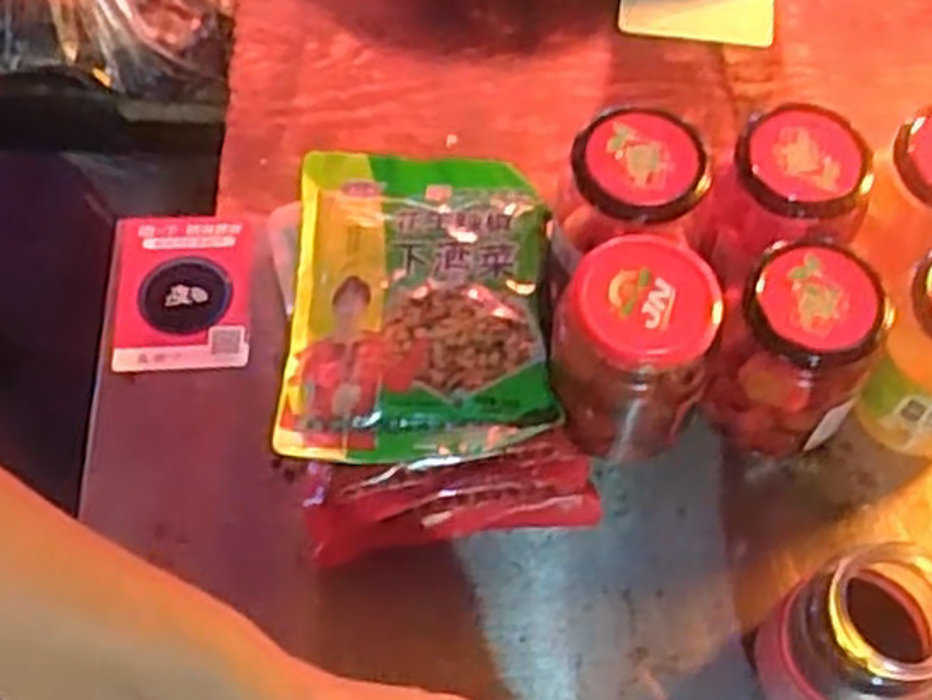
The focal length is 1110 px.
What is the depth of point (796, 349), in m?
0.543
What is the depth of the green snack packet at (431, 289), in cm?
60.4
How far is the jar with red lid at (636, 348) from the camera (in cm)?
56.9
